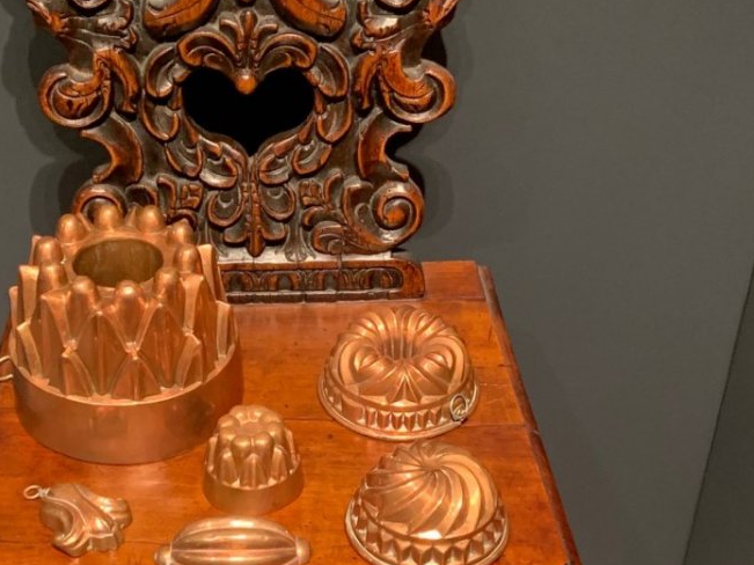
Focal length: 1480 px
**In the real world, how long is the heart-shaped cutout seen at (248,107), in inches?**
Roughly 4.3 in.

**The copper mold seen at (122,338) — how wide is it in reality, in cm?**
Just about 16.9 cm.

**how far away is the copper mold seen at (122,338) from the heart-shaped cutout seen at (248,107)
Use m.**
Looks like 0.292 m.

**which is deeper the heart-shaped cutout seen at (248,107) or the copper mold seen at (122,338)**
The heart-shaped cutout is the farther one.

